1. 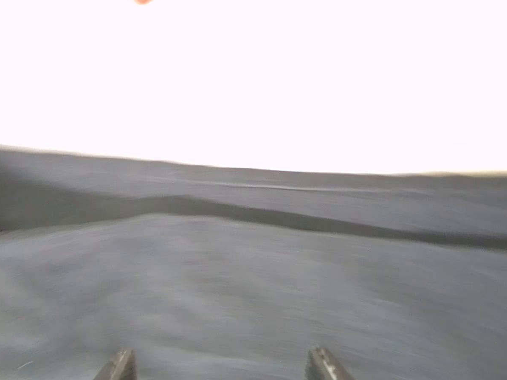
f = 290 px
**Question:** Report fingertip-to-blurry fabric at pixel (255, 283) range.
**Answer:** About 107 mm

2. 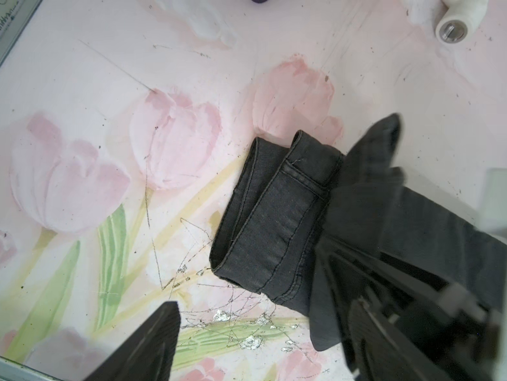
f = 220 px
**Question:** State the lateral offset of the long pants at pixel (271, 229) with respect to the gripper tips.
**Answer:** 6 mm right

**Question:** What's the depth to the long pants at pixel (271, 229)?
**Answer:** About 242 mm

